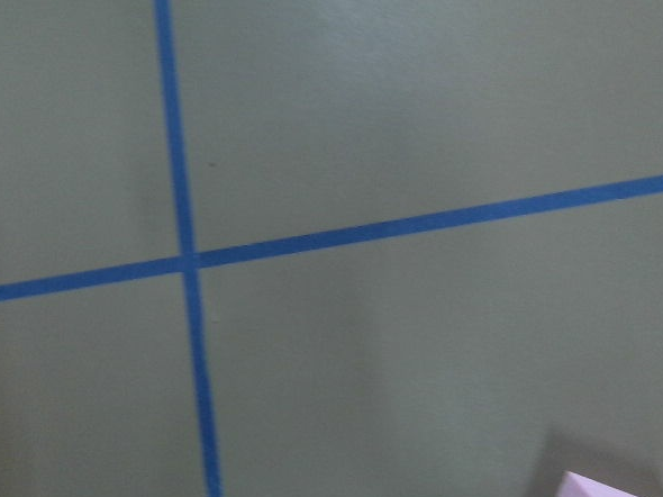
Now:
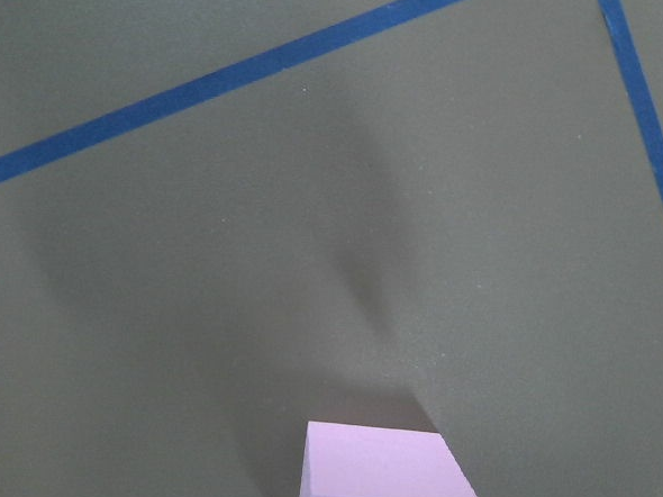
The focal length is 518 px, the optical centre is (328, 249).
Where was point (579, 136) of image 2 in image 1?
out of view
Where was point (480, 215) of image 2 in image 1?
out of view
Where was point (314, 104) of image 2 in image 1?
out of view
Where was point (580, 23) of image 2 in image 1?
out of view
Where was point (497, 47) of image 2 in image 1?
out of view
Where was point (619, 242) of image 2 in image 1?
out of view
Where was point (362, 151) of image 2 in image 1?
out of view
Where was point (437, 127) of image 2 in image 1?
out of view
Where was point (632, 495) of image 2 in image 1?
out of view
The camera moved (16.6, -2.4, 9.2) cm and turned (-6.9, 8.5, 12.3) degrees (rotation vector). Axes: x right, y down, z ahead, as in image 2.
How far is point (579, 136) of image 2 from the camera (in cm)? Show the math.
In image 1: out of view, so can't triangulate
Depth by eye ≈ 24.2 cm
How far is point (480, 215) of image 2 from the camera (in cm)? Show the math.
In image 1: out of view, so can't triangulate
Depth by eye ≈ 24.3 cm
